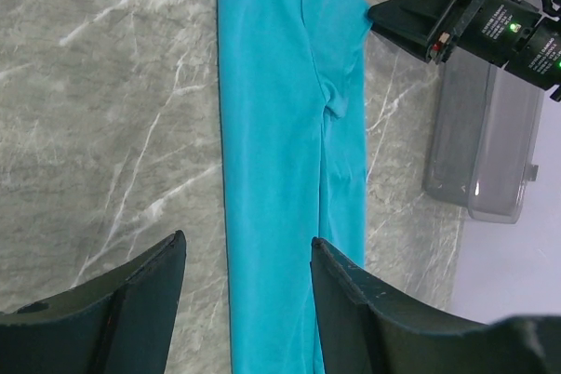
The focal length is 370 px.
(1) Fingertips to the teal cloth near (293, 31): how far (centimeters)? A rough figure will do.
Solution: around 26 centimeters
